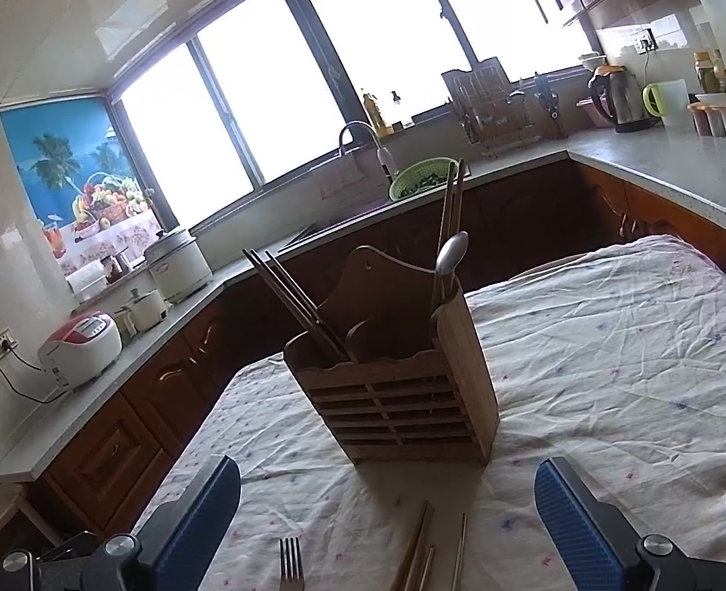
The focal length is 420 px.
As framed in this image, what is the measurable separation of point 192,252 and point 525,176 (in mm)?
1456

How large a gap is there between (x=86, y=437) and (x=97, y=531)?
261 mm

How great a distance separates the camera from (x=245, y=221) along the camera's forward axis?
222.9 centimetres

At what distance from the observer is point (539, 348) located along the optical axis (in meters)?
0.424

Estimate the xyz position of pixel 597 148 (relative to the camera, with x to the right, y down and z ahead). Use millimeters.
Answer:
(699, -471, 1068)

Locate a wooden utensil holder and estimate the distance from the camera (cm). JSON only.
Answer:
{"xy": [403, 389], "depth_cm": 31.3}

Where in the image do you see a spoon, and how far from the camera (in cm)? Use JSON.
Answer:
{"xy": [452, 259], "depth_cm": 29.3}

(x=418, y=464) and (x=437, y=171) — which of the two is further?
(x=437, y=171)

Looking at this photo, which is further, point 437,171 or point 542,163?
point 437,171

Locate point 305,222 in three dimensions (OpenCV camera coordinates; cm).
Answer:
(-29.8, -37.9, 212.0)

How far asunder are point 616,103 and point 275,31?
1.754m

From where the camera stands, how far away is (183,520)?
77mm

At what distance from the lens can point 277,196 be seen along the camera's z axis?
6.946ft

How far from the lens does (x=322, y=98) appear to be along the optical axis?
2.055 m

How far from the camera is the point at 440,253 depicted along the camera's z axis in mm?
301

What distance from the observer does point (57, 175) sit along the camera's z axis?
1.713 metres

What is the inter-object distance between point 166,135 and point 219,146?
1.349ft

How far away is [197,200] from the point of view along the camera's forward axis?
242.7 centimetres

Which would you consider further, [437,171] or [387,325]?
[437,171]
